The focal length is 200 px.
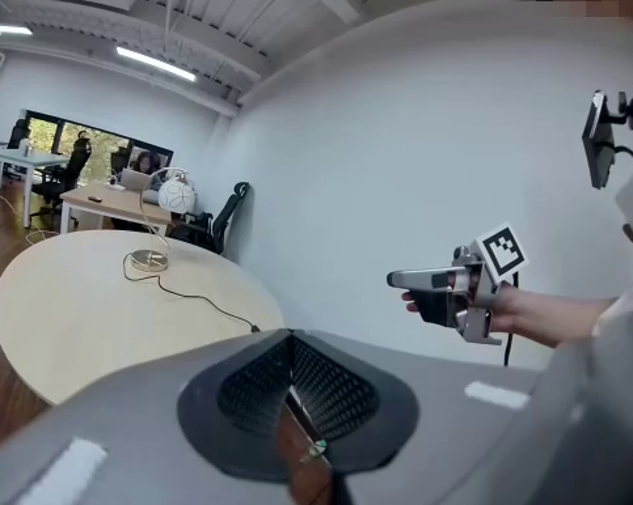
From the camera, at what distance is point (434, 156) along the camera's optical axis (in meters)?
0.752

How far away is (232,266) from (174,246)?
0.324 meters

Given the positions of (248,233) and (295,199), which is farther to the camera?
(248,233)

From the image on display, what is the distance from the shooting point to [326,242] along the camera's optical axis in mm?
1109

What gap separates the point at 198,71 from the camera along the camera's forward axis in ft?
7.594

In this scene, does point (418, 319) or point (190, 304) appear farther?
point (418, 319)

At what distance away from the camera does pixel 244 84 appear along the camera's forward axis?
105.45 inches

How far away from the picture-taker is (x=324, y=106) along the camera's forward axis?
126.0 cm

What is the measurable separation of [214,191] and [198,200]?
2.437ft

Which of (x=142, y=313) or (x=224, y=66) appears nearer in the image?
(x=142, y=313)

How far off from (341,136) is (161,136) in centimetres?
362.2

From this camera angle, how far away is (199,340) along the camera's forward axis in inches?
17.73

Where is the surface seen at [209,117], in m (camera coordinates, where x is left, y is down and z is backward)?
(2.039, -2.684, -3.012)

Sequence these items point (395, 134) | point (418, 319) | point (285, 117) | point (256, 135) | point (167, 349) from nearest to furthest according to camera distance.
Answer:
point (167, 349) < point (418, 319) < point (395, 134) < point (285, 117) < point (256, 135)

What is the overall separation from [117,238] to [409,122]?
149.6 cm

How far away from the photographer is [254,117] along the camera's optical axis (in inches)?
84.39

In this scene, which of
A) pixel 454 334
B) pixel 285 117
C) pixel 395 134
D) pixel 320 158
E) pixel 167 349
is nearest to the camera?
pixel 167 349

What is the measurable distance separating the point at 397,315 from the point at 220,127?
3983 millimetres

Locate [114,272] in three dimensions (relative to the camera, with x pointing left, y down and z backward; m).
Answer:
(0.664, 0.083, -0.460)

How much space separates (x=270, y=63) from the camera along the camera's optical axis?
1930 millimetres

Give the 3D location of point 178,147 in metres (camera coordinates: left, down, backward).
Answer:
(2.575, -2.020, -2.902)

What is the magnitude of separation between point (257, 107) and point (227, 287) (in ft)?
8.273

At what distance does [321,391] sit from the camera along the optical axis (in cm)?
8.5
